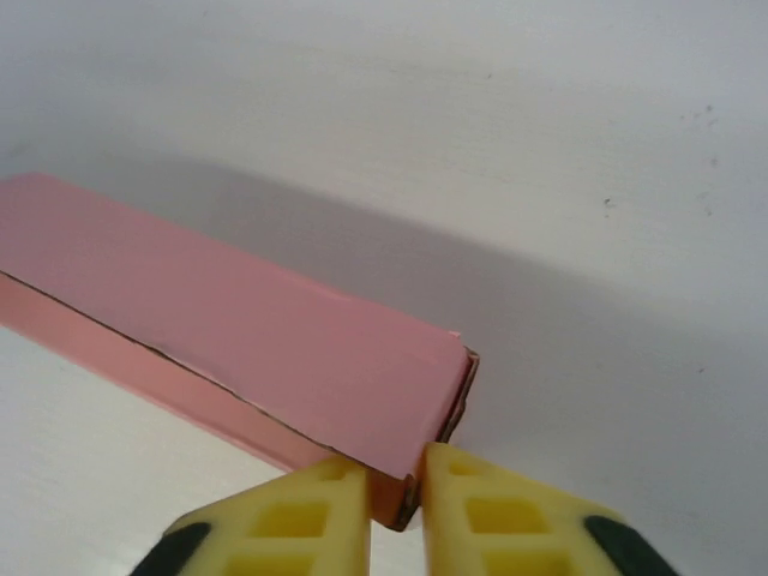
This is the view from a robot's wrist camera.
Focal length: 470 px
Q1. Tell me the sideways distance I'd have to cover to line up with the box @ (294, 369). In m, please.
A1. Left 0.021 metres.

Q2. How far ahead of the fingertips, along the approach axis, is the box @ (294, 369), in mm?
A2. 13 millimetres.

